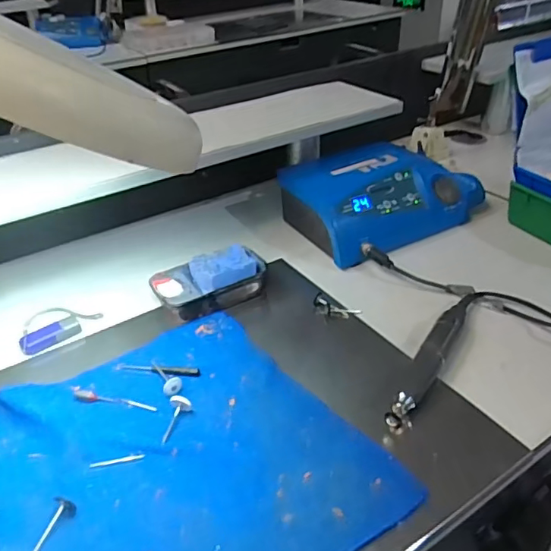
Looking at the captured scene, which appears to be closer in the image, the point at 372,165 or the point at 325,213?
the point at 325,213

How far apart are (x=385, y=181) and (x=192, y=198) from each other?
30.6 centimetres

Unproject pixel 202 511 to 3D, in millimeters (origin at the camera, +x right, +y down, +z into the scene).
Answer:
(-55, 176, 393)

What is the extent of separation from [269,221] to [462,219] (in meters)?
0.274

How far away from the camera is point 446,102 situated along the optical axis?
3.046 ft

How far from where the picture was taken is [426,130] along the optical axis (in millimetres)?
919

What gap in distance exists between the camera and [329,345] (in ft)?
1.802

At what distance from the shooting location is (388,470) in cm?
41.5

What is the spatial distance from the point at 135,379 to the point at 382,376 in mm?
237

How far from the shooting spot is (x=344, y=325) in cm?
57.1

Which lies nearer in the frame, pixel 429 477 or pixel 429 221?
pixel 429 477

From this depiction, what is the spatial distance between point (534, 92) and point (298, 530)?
0.583m

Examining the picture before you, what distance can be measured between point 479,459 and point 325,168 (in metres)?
0.438

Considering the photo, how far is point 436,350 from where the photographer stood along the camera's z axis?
1.650 ft

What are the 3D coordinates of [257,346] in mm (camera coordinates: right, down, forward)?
(-19, 75, 552)

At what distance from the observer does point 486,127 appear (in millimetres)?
1048

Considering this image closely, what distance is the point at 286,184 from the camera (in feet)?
2.304

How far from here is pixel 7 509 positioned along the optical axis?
396 mm

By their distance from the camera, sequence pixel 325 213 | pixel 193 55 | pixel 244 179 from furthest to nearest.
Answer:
pixel 193 55 > pixel 244 179 > pixel 325 213

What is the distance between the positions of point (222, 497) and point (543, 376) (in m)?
0.323

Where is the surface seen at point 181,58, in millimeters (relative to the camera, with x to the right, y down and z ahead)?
(-329, -754, 1829)

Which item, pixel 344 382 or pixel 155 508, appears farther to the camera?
pixel 344 382

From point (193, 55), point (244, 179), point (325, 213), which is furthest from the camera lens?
point (193, 55)
